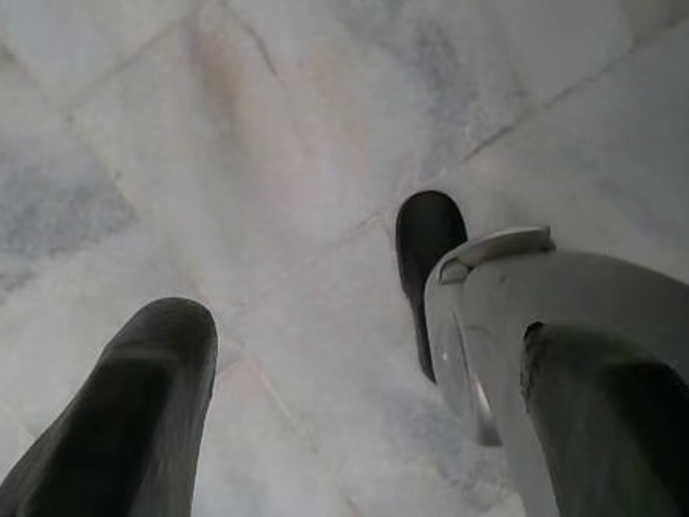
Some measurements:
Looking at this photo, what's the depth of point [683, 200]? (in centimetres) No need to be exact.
62
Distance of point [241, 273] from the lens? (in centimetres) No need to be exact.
64
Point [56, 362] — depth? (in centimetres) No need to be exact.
65
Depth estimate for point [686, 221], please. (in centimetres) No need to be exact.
63
